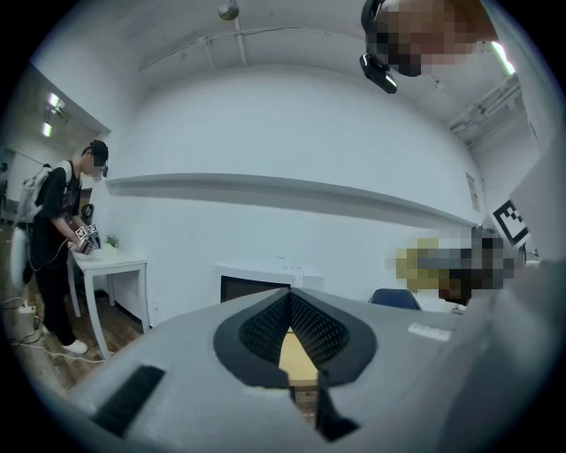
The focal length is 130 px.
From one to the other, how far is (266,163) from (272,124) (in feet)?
1.193

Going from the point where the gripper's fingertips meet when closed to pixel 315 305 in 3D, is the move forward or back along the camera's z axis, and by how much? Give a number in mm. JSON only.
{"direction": "back", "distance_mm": 31}

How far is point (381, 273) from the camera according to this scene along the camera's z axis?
0.890 metres

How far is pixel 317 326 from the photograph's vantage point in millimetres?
73

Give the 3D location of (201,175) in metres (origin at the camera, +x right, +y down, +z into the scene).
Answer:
(-0.614, -0.365, 0.853)

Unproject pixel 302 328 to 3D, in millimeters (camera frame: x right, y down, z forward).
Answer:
(13, 79, 87)

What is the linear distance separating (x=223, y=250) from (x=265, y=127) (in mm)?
968

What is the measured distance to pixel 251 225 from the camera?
3.076ft

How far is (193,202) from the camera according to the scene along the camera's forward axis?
37.80 inches

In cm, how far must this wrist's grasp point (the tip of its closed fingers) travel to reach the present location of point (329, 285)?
91.5

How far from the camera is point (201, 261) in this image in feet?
2.956

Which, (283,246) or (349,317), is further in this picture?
(283,246)

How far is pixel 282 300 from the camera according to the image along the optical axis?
94mm

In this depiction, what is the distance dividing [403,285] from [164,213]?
2188mm

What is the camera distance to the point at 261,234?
3.050ft

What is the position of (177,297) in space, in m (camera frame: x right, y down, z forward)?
(-0.904, 0.610, 0.861)

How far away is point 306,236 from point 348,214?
36.9 cm

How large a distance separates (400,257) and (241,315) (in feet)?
4.327

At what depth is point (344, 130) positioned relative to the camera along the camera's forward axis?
34.52 inches

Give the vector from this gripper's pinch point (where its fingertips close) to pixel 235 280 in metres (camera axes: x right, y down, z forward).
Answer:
(-0.197, 0.157, 0.363)

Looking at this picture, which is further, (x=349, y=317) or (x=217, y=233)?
(x=217, y=233)

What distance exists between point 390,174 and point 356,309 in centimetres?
117.9

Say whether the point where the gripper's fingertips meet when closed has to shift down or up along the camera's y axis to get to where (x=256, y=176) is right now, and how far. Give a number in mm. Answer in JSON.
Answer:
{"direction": "up", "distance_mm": 371}

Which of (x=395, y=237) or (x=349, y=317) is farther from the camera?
(x=395, y=237)

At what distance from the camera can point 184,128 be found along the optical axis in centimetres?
87.8
